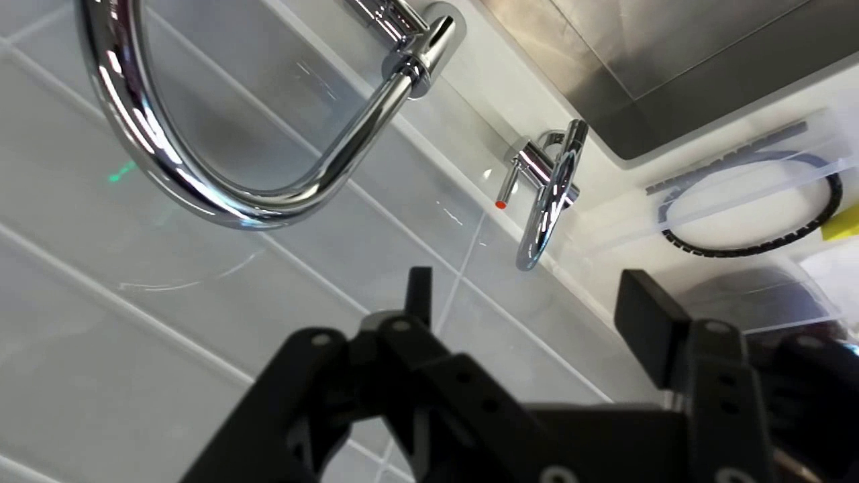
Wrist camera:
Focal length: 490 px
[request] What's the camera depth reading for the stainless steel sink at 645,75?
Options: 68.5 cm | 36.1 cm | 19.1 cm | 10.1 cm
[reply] 68.5 cm
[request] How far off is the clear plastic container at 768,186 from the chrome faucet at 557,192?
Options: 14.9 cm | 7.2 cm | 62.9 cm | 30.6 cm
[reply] 30.6 cm
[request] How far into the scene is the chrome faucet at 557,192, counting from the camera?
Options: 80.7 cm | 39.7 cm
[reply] 39.7 cm
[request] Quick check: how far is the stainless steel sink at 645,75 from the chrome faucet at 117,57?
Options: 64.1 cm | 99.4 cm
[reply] 64.1 cm
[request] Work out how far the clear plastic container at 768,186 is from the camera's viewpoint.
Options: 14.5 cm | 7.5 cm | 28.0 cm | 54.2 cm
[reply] 54.2 cm
